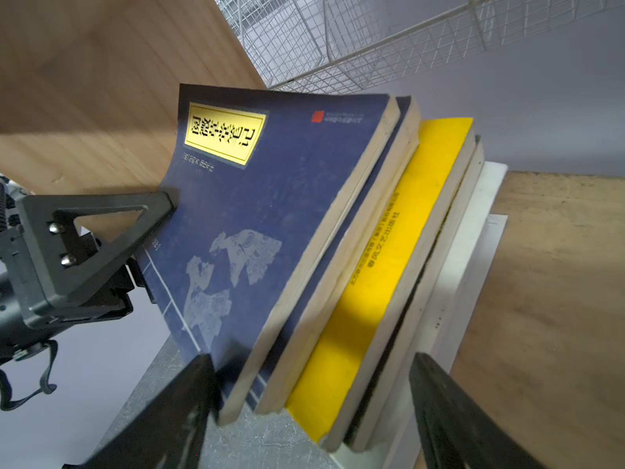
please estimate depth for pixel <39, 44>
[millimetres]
The depth at pixel <39, 44> is 151 millimetres.
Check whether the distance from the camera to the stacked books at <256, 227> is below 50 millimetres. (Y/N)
N.
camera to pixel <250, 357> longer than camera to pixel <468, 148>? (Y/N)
N.
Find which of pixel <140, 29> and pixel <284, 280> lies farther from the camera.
Ranking pixel <140, 29> and pixel <284, 280> by depth, the farther comes out as pixel <140, 29>.
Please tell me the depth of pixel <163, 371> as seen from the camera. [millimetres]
In this image, the depth of pixel <163, 371> is roughly 584 millimetres.
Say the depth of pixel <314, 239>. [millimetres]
Pixel <314, 239> sits 100 millimetres from the camera.
